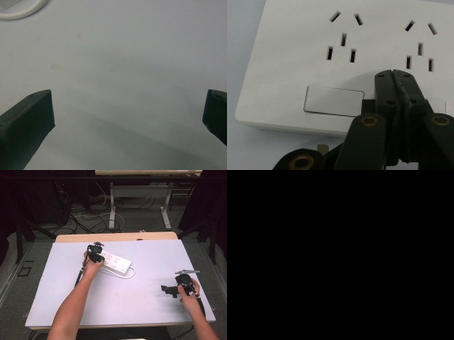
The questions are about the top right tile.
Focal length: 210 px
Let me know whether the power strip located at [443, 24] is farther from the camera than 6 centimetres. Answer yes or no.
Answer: yes
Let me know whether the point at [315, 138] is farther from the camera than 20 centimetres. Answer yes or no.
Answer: no
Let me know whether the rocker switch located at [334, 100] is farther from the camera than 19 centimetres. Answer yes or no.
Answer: no
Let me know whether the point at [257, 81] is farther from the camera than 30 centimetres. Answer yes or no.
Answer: no
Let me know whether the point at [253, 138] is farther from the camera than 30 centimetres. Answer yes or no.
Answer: no
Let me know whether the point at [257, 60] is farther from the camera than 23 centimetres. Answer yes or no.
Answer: no
